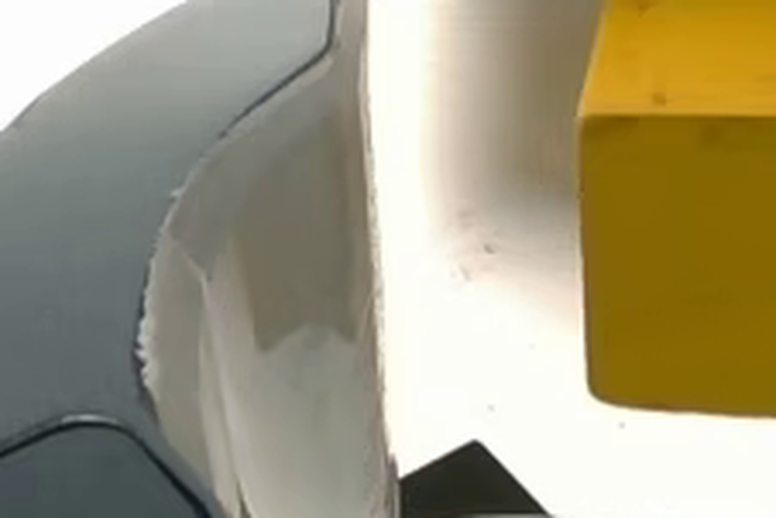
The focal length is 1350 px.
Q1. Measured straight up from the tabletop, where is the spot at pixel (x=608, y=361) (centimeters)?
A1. About 4.0 centimetres

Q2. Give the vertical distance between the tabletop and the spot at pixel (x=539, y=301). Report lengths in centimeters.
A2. About 0.0 centimetres

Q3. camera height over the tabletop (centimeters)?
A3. About 16.7 centimetres

